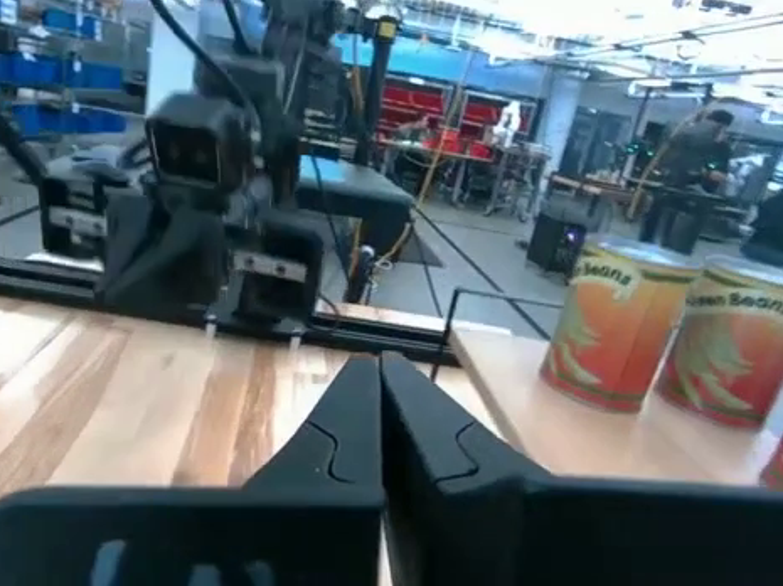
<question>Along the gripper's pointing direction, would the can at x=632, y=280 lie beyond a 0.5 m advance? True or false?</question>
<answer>False.</answer>
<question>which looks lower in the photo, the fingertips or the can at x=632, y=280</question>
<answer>The fingertips.</answer>
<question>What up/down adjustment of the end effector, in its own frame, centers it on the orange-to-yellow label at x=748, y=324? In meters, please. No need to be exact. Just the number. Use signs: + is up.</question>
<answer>-0.09</answer>
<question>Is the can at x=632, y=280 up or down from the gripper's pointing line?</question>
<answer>down</answer>
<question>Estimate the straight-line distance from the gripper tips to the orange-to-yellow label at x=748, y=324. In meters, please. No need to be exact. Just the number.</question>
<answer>0.35</answer>
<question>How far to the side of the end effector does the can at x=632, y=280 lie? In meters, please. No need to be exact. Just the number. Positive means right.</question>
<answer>+0.18</answer>
